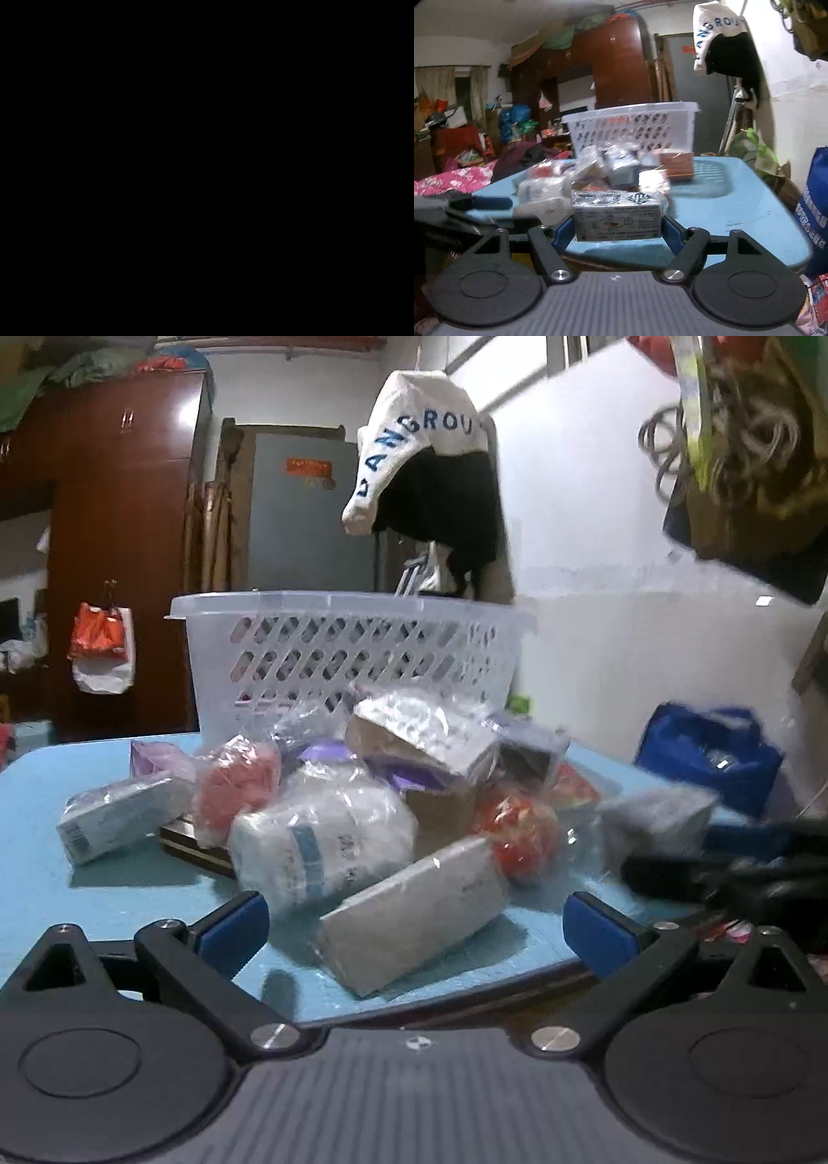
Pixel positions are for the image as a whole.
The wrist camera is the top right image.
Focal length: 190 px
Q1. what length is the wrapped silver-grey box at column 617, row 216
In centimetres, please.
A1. 5.8 cm

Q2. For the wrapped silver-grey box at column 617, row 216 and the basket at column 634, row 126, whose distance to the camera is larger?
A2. the basket

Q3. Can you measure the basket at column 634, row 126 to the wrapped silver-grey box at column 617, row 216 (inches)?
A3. 9.5 in

